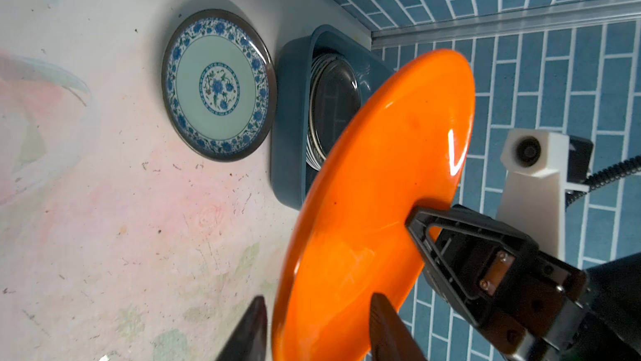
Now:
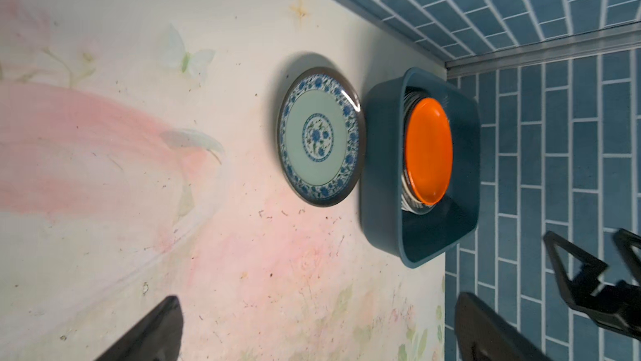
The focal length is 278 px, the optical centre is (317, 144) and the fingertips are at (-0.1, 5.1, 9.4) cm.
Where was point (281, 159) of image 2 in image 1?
[169, 107]
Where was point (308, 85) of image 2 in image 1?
[206, 29]
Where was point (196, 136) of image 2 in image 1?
[46, 69]
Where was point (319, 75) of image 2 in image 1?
[219, 19]
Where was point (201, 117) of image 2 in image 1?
[52, 47]
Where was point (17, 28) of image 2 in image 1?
out of view
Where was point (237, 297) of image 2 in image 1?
[114, 254]
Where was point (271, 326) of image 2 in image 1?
[159, 283]
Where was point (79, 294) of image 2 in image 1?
out of view
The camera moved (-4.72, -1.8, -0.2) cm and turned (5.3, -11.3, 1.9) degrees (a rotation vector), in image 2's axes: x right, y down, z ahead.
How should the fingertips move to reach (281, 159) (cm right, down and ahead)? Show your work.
Match in image 1: (169, 107)
Lens distortion: small
Without the rotation = (169, 107) rotated by (-5.3, 11.3, -1.9) degrees = (234, 139)
Disparity in x = 234 − 281 = -47 px
Pixels from centre = 234 − 317 = -83 px
Depth = (focal length × move right − pixels from centre × move ahead) / disparity = (278 × (-4.72) − (-83) × (-0.2)) / (-47) = (-1312.16 − 16.6) / (-47) = -1328.76 / (-47) = 28.3 cm
Right of the camera = (x − centre x) × depth / focal length = (281 − 317) × 28.3 / 278 = -3.7 cm
Down from the camera = (y − centre y) × depth / focal length = (159 − 144) × 28.3 / 278 = 1.5 cm
From the fingertips = (right, down, depth) − fingertips = (-3.7, 1.5, 28.3) − (-0.1, 5.1, 9.4) = (-3.6, -3.6, 18.9) cm
Between the fingers? no
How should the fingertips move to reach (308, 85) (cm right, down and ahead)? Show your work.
Match in image 1: (206, 29)
Lens distortion: small
Without the rotation = (206, 29) rotated by (-5.3, 11.3, -1.9) degrees = (265, 66)
Disparity in x = 265 − 308 = -43 px
Pixels from centre = 265 − 317 = -52 px
Depth = (focal length × move right − pixels from centre × move ahead) / disparity = (278 × (-4.72) − (-52) × (-0.2)) / (-43) = (-1312.16 − 10.4) / (-43) = -1322.56 / (-43) = 30.8 cm
Right of the camera ≈ -1.1 cm
Down from the camera ≈ -6.1 cm
From the fingertips = (right, down, depth) − fingertips = (-1.1, -6.1, 30.8) − (-0.1, 5.1, 9.4) = (-1.0, -11.2, 21.4) cm
Between the fingers? no
